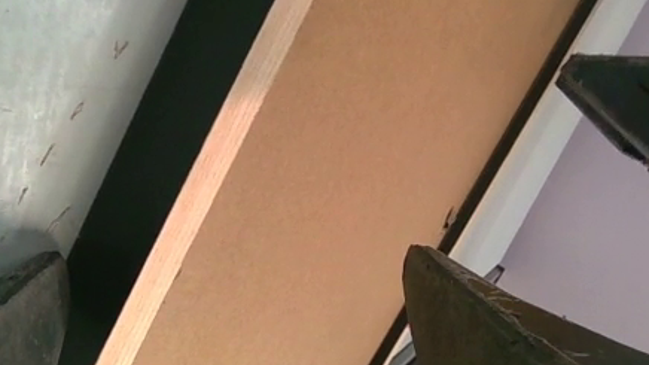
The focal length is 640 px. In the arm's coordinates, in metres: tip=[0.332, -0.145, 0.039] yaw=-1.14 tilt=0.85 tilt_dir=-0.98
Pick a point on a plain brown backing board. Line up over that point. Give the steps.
Plain brown backing board: at (445, 3)
Going straight down, the gripper lands at: (198, 232)
Error right in the image ≈ 0.141 m
Error up in the image ≈ 0.000 m
Image right, in the arm's axes = (cos(yaw), sin(yaw)) = (cos(-1.14), sin(-1.14)) = (0.418, -0.909)
Image up, in the arm's axes = (-sin(yaw), cos(yaw)) = (0.909, 0.418)
Move = error right × image right + error up × image up = 0.141 × (0.418, -0.909) + 0.000 × (0.909, 0.418) = (0.059, -0.128) m
Goal = tip + move = (0.332, -0.145) + (0.059, -0.128) = (0.391, -0.273) m
Distance to move = √(0.059² + (-0.128)²) = 0.141 m
Lined up already (within 0.02 m)? 0.141 ≥ 0.02, so no
